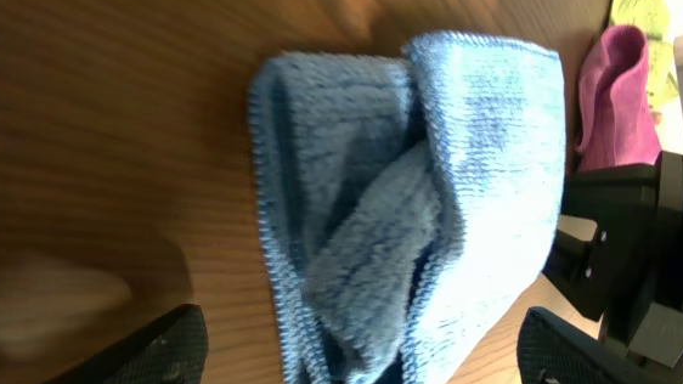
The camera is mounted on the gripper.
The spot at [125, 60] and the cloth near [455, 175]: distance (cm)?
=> around 8.9 cm
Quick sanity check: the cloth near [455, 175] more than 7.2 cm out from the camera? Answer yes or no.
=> yes
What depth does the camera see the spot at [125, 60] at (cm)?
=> around 8.8 cm
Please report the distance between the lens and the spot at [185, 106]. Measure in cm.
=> around 10.0 cm
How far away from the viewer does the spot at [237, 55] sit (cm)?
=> around 10.8 cm
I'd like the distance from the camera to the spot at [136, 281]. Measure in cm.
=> around 9.9 cm
